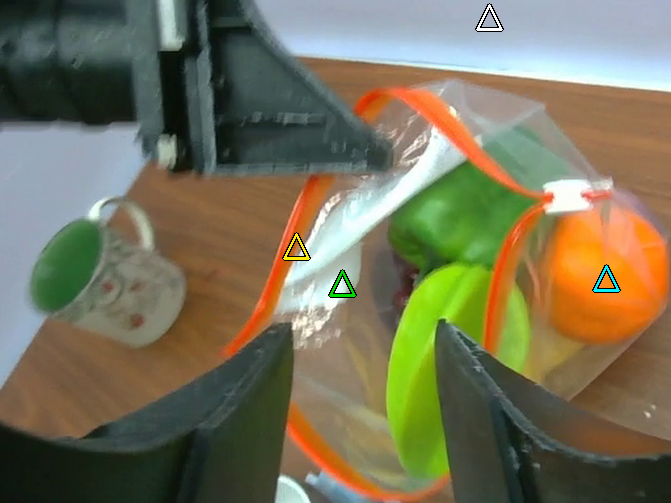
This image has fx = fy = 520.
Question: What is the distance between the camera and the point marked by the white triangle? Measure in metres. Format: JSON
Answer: {"value_m": 0.472}

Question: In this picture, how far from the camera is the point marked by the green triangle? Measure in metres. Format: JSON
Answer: {"value_m": 0.253}

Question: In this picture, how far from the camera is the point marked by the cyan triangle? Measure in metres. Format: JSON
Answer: {"value_m": 0.241}

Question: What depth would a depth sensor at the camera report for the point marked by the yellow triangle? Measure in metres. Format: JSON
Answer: {"value_m": 0.249}

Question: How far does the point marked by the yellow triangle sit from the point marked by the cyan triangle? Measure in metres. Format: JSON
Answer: {"value_m": 0.150}

